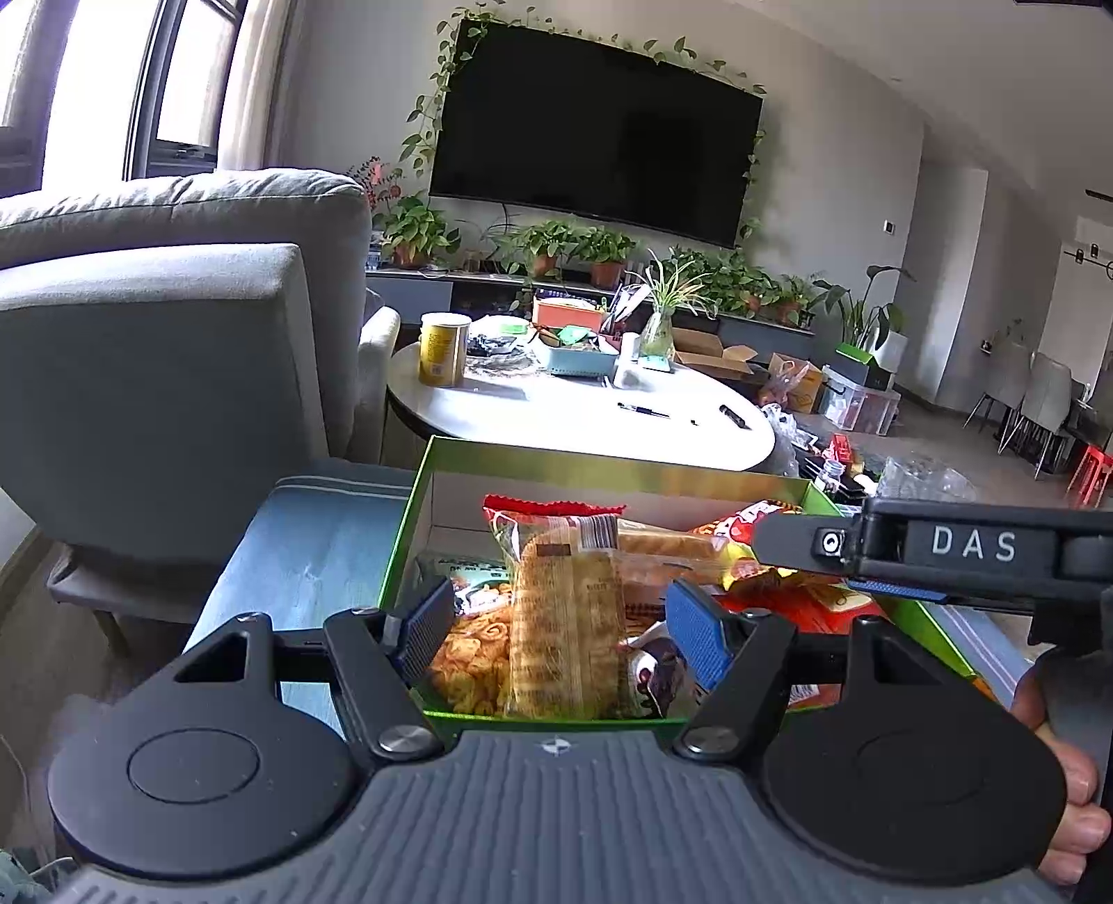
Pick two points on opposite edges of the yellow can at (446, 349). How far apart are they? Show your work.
Physical size ~ 7.4 cm
Edge pixels: (419, 347), (465, 351)
Apparent size = sqrt((465 - 419)**2 + (351 - 347)**2) = 46 px
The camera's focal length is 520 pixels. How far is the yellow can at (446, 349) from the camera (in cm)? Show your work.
Distance from the camera = focal length * physical size / apparent size = 520 * 7.4 / 46 = 83.7 cm
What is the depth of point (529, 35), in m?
1.658
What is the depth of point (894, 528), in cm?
10.1
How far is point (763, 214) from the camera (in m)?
2.306
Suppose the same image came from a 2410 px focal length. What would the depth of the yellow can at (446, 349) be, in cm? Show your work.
Distance from the camera = focal length * physical size / apparent size = 2410 * 7.4 / 46 = 387.7 cm
